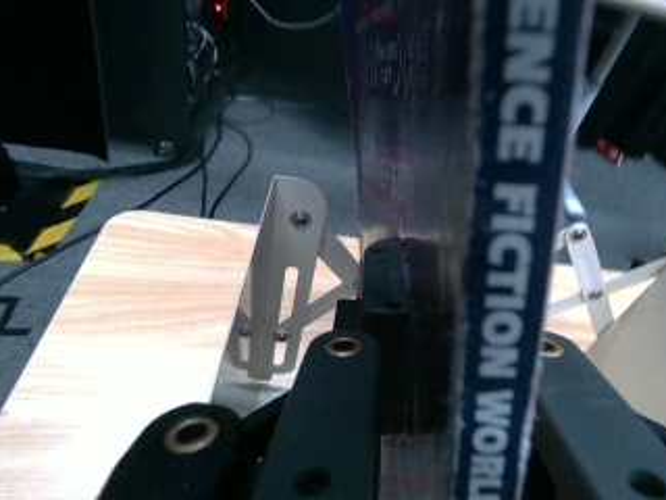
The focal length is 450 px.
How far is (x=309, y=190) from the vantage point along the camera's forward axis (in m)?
0.196

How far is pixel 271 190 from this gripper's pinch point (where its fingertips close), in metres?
0.096

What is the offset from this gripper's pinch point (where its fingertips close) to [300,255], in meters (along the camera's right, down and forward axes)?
(-0.035, -0.005, 0.110)

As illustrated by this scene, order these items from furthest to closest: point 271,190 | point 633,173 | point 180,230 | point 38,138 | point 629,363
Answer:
point 633,173, point 38,138, point 180,230, point 629,363, point 271,190

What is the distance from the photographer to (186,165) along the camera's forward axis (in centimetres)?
144.7

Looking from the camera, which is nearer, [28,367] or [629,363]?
[629,363]

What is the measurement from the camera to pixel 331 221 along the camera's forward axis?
1368mm

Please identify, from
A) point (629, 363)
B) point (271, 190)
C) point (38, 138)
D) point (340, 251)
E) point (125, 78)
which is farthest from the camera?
point (125, 78)

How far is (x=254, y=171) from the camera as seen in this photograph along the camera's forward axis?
1485 millimetres

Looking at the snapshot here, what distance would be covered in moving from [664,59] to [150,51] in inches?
83.28

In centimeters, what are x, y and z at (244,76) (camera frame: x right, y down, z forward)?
(-36.4, -72.4, 191.9)

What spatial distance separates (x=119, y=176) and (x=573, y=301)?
53.15 inches

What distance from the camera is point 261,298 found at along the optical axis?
241mm

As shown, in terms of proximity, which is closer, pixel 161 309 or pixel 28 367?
pixel 28 367

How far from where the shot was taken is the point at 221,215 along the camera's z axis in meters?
1.317

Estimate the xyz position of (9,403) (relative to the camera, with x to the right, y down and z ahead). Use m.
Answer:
(-0.188, 0.089, 0.279)

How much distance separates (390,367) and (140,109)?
4.980ft

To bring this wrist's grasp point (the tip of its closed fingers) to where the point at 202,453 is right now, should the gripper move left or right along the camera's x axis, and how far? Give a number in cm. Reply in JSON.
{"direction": "left", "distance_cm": 3.6}

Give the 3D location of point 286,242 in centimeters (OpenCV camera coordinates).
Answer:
(-2.2, -0.3, 21.5)

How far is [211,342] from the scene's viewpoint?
325 millimetres

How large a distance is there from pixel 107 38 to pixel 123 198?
1.416ft

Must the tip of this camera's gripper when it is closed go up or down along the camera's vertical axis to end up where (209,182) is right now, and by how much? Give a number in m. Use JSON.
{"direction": "up", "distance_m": 0.213}

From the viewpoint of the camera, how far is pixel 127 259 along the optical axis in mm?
366

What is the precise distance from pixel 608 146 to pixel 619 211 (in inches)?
22.45

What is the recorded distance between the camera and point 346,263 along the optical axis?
0.234 metres

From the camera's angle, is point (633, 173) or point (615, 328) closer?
point (615, 328)

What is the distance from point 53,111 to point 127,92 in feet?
0.949
